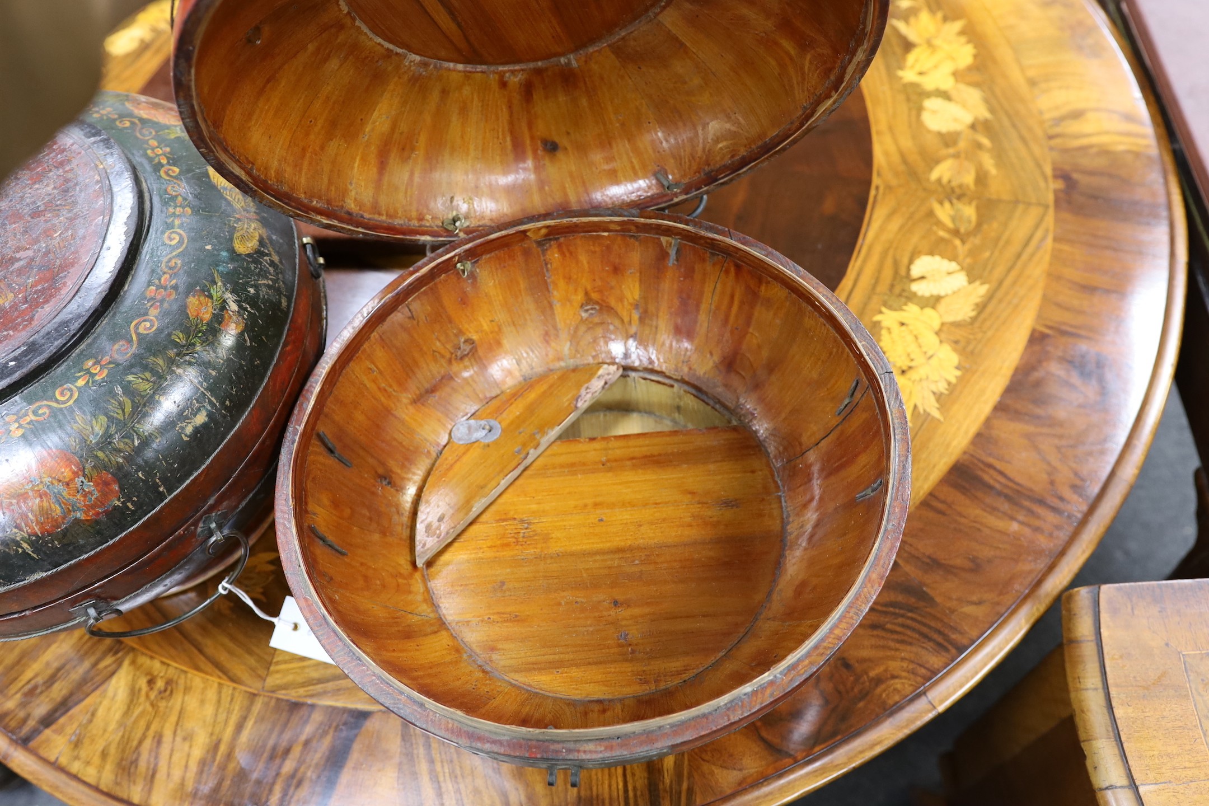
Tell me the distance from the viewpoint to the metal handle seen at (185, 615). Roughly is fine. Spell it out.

Fifty-nine centimetres

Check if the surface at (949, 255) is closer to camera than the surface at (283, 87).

No

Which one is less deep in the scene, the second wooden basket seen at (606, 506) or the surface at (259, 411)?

The surface at (259, 411)

